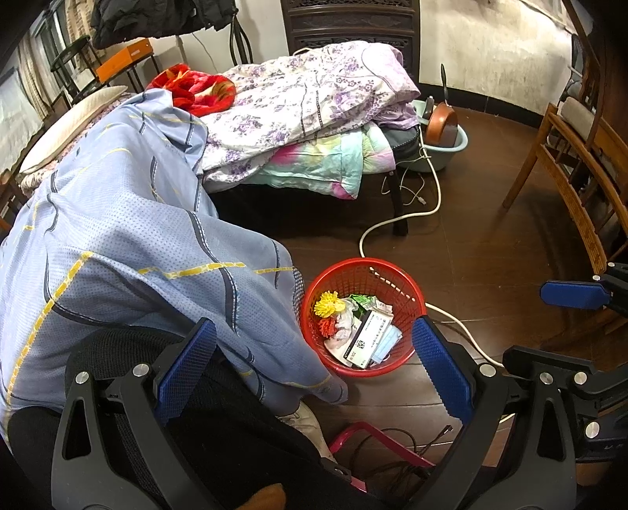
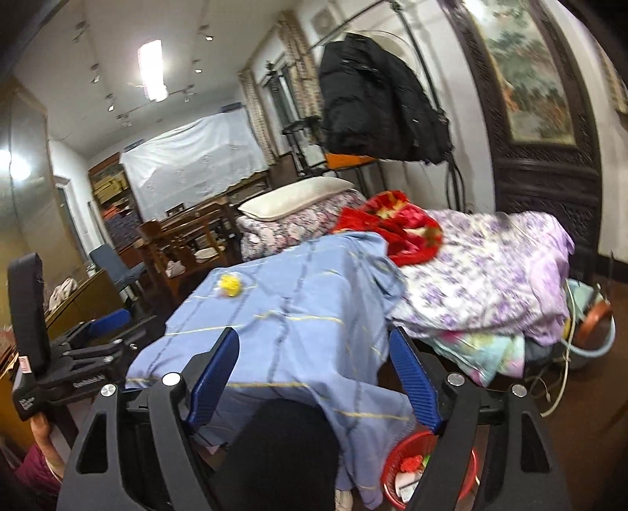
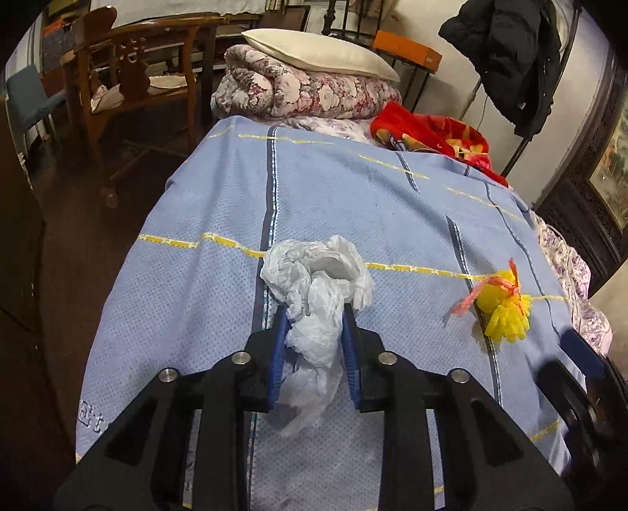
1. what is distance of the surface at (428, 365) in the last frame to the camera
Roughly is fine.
0.12 metres
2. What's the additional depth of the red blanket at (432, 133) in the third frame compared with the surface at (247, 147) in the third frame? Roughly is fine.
0.52 metres
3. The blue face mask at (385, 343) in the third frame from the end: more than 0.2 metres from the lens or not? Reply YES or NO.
YES
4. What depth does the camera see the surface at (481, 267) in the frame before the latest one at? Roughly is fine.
0.61 metres
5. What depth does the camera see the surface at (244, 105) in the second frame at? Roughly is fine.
3.03 metres
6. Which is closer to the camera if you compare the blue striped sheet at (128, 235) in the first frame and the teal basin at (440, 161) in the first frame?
the blue striped sheet
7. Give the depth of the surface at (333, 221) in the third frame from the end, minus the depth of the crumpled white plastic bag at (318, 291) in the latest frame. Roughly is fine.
0.59 metres
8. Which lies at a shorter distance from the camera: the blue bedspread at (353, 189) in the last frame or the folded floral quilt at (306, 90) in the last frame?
the blue bedspread
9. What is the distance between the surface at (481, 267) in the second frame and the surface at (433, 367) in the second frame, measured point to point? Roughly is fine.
0.69 metres
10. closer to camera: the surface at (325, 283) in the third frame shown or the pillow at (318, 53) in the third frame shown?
the surface at (325, 283) in the third frame shown
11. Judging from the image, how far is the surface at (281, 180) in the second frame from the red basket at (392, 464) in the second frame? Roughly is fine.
3.38 metres
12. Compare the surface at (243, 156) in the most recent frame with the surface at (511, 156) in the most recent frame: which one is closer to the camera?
the surface at (243, 156) in the most recent frame
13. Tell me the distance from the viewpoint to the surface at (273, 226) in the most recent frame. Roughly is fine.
0.17 metres
